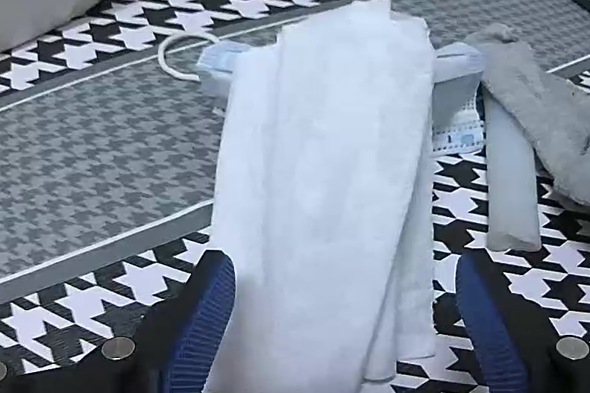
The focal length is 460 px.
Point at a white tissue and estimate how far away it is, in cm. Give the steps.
Pixel: (325, 162)
Edge pixels: (214, 202), (429, 206)
Apparent span = √((429 − 214)² + (206 − 202)²) = 215 px
Real span ≈ 6.9 cm
Depth = focal length × real span / apparent span = 460 × 6.9 / 215 = 14.8 cm
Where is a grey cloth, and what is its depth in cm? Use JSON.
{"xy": [570, 128], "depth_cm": 20.5}
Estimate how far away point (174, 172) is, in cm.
17.8
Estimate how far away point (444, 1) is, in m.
0.304
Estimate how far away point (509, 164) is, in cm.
18.4
